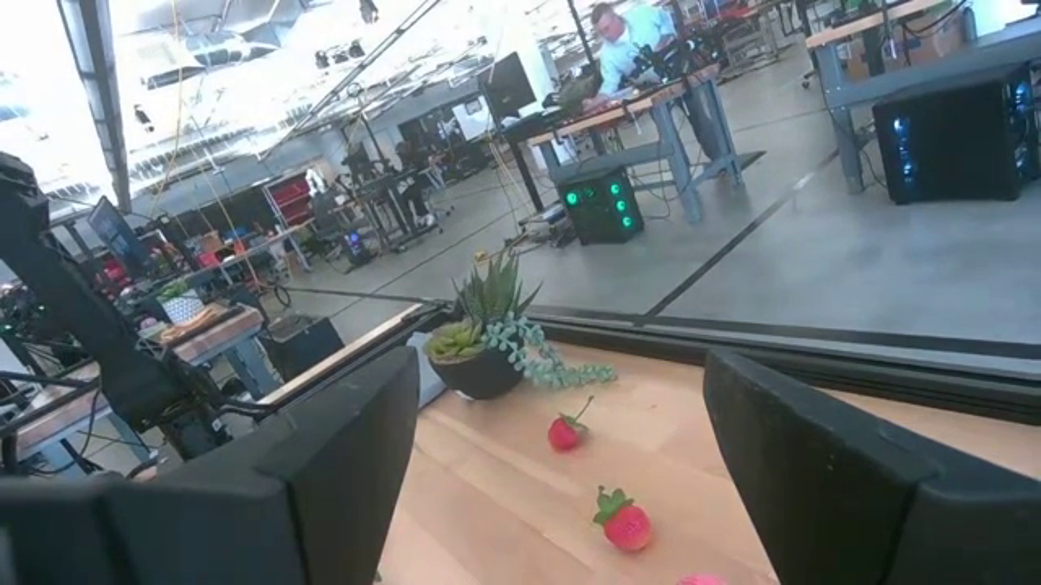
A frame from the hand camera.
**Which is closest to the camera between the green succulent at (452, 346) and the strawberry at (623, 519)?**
the strawberry

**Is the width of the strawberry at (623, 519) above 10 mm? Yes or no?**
yes

